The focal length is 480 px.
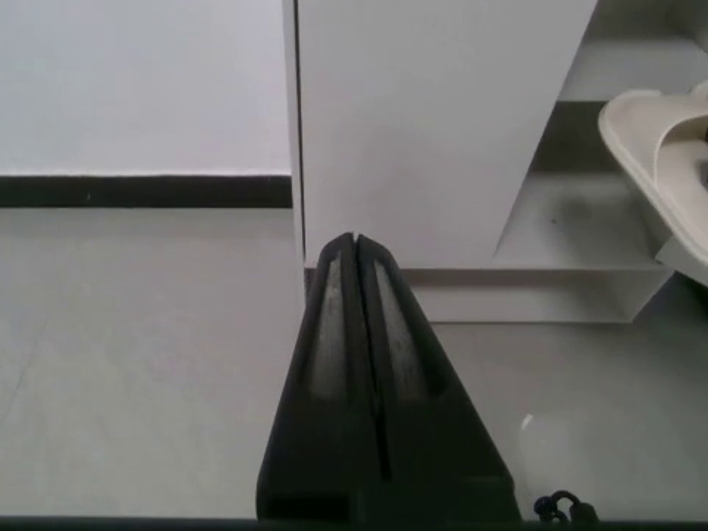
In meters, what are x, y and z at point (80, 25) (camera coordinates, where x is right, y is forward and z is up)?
(-0.326, 0.547, 0.286)

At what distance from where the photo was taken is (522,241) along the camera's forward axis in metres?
0.589

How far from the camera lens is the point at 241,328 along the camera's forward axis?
62.8cm

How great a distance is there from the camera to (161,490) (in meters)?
0.503

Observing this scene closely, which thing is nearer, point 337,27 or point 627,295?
point 337,27

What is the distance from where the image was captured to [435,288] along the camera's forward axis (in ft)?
2.153

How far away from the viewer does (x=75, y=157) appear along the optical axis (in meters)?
0.669

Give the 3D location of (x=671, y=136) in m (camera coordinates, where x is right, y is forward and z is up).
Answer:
(0.234, 0.375, 0.096)

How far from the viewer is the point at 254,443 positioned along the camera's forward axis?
540mm

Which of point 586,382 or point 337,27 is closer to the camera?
point 337,27

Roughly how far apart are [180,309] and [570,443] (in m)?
0.509

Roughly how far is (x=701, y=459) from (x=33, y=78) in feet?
3.036

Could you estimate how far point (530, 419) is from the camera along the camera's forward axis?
0.584 metres

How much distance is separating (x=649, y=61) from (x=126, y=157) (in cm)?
65.3

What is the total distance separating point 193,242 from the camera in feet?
2.308

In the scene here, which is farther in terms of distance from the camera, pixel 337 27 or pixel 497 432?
pixel 497 432

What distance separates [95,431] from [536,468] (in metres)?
0.504
